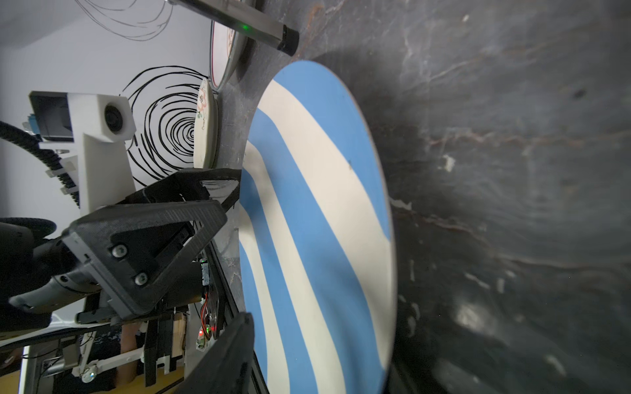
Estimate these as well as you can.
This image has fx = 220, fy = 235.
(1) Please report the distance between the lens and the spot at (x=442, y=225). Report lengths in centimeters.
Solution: I'd estimate 7.5 centimeters.
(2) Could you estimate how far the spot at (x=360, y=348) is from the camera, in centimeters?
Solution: It's roughly 8.8 centimeters from the lens.
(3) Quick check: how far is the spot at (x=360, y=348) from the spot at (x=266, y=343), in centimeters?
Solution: I'd say 10.5 centimeters.
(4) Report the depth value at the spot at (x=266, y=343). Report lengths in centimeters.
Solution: About 16.6 centimeters from the camera.
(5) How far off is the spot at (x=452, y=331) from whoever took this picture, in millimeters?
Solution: Roughly 71 millimeters.
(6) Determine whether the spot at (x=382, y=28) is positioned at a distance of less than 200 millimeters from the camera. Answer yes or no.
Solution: yes
